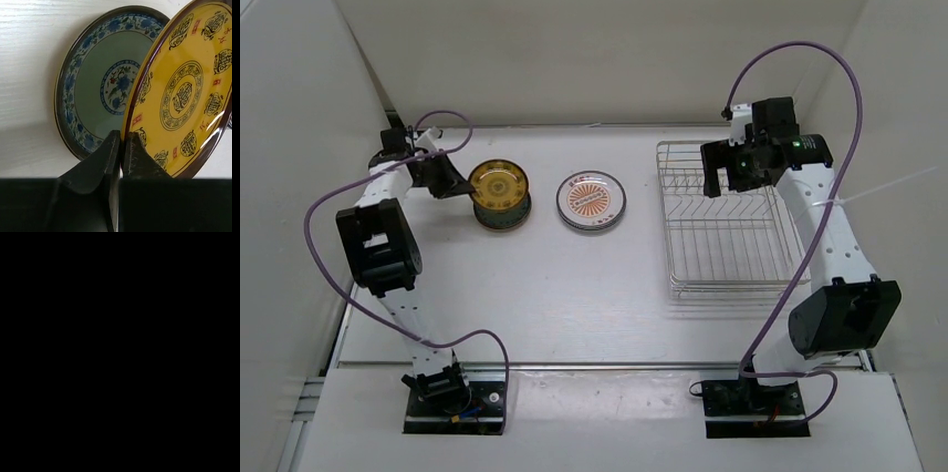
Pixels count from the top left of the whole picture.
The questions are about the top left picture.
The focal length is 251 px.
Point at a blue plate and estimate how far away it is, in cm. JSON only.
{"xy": [97, 81], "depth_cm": 21.8}
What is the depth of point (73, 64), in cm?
19.3
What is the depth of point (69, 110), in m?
0.202
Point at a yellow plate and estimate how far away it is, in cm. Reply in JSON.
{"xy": [192, 91], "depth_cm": 19.5}
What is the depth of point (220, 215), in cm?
3.1
